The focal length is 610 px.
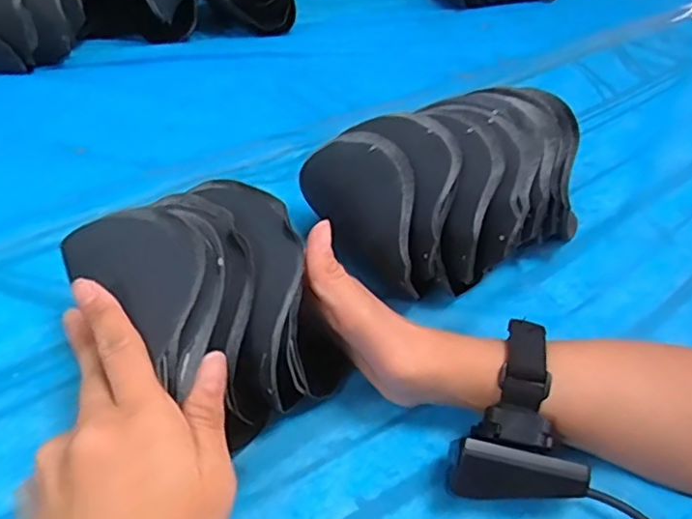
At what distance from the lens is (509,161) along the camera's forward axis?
417mm

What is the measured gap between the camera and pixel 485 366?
333 mm

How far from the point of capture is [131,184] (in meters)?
0.57

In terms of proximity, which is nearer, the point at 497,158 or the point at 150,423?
the point at 150,423

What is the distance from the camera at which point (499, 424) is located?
0.31 m

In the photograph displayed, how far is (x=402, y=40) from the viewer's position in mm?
898

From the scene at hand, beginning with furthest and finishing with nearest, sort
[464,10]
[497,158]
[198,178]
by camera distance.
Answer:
1. [464,10]
2. [198,178]
3. [497,158]

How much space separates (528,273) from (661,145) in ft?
1.01

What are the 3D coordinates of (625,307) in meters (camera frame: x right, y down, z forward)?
(0.215, 0.037, 0.449)

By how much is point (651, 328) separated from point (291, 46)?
624mm

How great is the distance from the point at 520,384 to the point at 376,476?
0.10m

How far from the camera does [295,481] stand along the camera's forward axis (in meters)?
0.34

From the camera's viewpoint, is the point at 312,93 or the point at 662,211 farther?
the point at 312,93

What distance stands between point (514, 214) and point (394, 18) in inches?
27.07

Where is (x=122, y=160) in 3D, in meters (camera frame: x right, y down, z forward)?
(-0.214, -0.096, 0.607)

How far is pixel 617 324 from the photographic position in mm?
430

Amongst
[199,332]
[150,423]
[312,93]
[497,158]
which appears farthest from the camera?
[312,93]

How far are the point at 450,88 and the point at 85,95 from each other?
0.44m

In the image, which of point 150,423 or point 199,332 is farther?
point 199,332

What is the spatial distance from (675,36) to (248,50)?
0.76 metres

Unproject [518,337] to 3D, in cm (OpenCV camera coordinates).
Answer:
(9.7, 4.4, 33.4)

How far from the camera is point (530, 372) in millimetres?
321

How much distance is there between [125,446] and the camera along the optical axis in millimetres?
261
